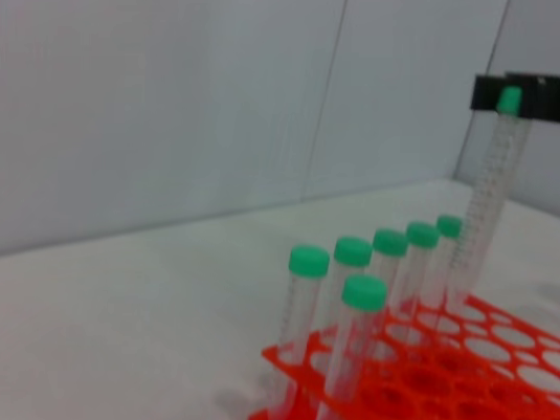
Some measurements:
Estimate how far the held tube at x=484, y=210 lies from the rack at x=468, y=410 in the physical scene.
Somewhere around 144 mm.
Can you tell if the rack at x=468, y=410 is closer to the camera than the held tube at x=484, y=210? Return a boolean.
True
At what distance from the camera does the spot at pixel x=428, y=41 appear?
Close to 858 mm.
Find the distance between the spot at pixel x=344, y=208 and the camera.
The spot at pixel x=344, y=208 sits about 808 mm away.
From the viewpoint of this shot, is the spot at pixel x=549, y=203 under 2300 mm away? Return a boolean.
True
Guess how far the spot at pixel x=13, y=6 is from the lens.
Roughly 462 mm.
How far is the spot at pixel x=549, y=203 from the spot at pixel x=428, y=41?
Around 320 mm, point to point.
